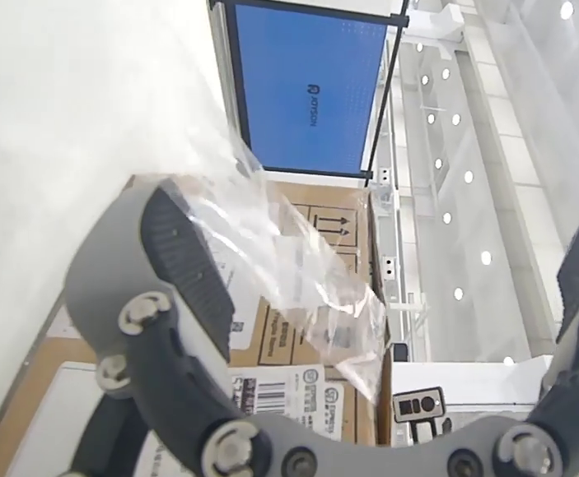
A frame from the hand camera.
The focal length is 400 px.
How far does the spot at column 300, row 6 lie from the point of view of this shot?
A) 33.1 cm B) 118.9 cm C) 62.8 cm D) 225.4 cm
D
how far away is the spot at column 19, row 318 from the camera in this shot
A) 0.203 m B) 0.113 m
A
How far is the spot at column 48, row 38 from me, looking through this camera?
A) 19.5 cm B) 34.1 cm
A
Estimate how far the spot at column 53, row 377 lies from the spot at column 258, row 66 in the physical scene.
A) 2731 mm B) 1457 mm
A
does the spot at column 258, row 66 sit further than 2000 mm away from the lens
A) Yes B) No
A
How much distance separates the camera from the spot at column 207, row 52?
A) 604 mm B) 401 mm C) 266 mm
B
